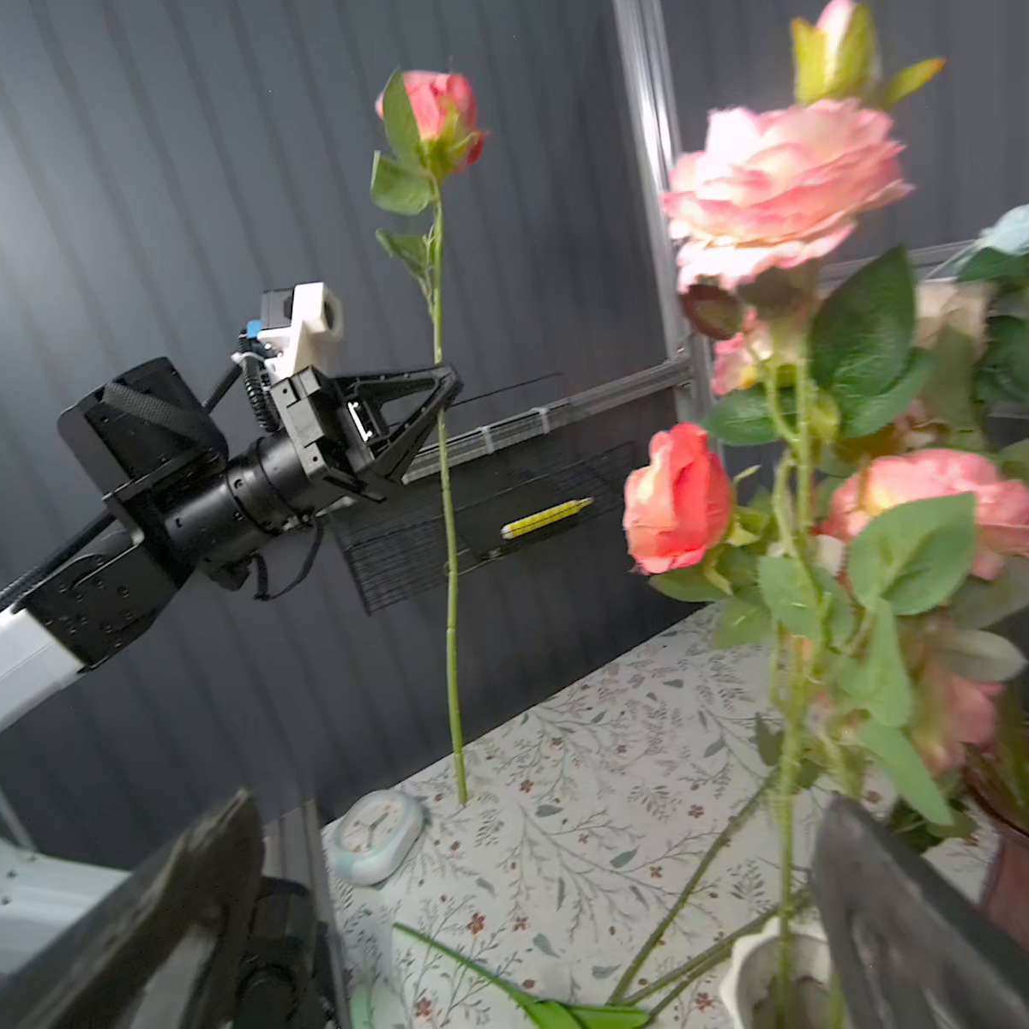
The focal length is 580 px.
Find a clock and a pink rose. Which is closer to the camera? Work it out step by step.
Clock: at (371, 841), depth ≈ 65.9 cm
Pink rose: at (680, 495), depth ≈ 29.2 cm
Depths: 29.2 < 65.9
Answer: pink rose
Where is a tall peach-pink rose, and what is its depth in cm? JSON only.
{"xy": [931, 473], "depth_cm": 21.4}
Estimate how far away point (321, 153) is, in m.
0.667
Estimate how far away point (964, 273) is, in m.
0.339
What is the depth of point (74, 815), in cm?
67.0
